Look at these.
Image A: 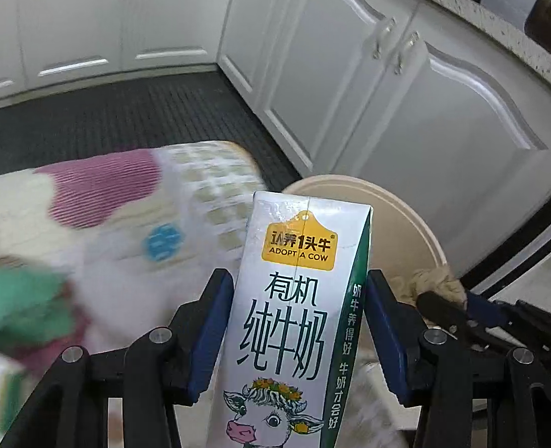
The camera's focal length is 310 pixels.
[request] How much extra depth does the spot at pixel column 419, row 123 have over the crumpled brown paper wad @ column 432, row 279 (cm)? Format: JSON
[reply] {"result_cm": 39}
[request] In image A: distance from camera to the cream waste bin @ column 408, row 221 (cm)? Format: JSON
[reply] {"result_cm": 44}
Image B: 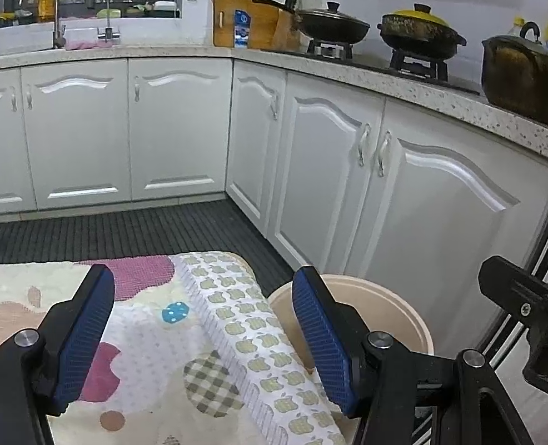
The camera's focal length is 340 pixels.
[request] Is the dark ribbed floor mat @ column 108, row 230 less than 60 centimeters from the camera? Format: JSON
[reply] {"result": false}
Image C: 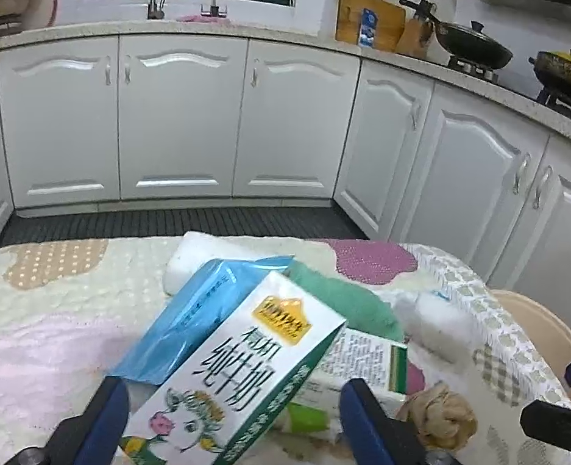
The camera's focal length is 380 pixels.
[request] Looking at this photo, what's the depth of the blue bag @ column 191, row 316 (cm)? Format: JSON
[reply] {"result_cm": 20}
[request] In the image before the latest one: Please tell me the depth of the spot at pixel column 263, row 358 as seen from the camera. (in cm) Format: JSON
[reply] {"result_cm": 32}
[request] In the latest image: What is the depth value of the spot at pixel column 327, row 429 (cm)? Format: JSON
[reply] {"result_cm": 20}
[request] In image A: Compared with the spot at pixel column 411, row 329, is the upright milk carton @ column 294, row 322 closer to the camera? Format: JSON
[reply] {"result": false}
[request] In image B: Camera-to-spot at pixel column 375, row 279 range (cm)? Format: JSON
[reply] {"result_cm": 85}
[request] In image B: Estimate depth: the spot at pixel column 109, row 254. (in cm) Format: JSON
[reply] {"result_cm": 121}
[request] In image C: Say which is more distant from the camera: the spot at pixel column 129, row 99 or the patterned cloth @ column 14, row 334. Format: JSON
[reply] {"result": "spot at pixel column 129, row 99"}
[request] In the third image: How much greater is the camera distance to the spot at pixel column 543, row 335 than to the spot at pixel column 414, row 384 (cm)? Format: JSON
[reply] {"result_cm": 26}
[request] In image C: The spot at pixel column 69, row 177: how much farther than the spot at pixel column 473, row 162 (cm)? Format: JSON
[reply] {"result_cm": 33}
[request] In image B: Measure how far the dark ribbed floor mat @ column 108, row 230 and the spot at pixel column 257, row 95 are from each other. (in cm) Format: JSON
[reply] {"result_cm": 84}
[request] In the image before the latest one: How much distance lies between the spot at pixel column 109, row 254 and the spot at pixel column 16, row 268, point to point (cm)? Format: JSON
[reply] {"result_cm": 91}
